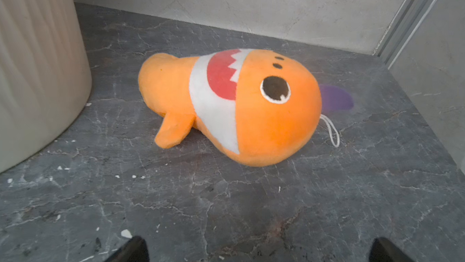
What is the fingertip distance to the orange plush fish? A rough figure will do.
4 inches
